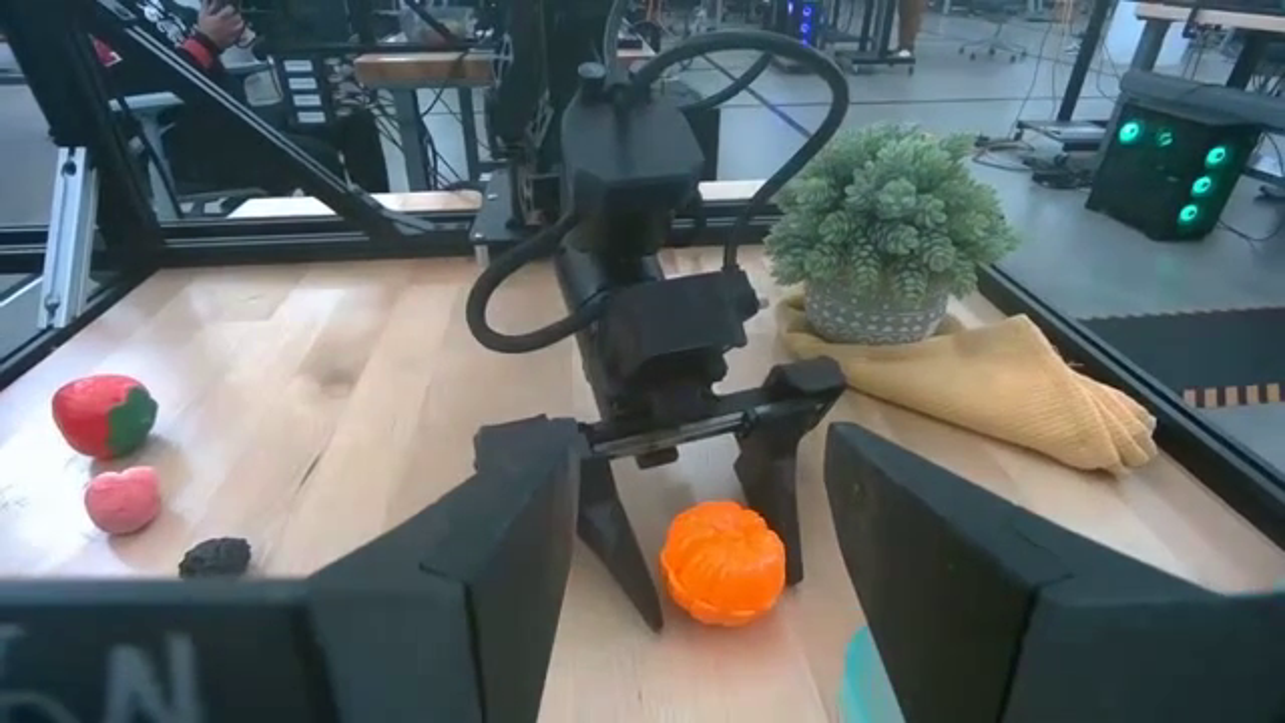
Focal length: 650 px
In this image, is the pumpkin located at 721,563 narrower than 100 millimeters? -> yes
